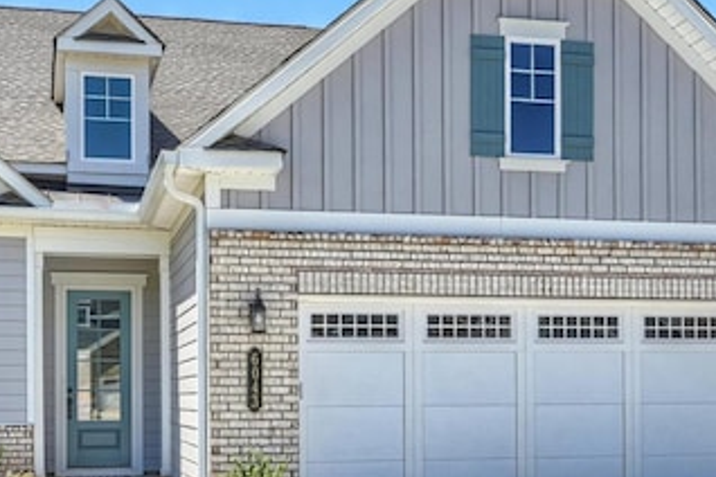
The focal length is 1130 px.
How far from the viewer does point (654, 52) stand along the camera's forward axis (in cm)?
1184

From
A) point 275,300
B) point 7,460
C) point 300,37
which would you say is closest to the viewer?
point 275,300

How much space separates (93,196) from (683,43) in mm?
6949

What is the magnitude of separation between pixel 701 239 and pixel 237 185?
481 cm

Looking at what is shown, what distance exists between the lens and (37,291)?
13.1 m

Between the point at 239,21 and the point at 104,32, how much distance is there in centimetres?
630

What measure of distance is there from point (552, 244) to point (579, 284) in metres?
0.49

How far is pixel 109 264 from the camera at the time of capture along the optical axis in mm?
14234

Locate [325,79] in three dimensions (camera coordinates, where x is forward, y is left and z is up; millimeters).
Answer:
(10848, 317, 1519)

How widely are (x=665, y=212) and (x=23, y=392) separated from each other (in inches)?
289

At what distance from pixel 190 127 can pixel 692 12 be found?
23.4 ft

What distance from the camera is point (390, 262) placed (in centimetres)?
1096

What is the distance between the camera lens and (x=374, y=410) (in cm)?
1099

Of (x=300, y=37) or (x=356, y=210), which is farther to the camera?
(x=300, y=37)

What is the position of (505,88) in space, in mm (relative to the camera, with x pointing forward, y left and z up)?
(11383, -1447, 1483)

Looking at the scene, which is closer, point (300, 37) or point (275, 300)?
point (275, 300)

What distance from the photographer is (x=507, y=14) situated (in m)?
11.5

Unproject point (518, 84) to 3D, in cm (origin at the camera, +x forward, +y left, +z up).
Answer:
(1146, -159, 154)

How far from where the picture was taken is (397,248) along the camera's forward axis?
1098 centimetres

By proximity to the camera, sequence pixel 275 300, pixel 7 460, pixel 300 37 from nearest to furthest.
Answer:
pixel 275 300
pixel 7 460
pixel 300 37

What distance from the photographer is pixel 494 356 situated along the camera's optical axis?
1140 centimetres

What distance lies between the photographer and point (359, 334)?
11040mm

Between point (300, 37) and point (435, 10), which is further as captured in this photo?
point (300, 37)
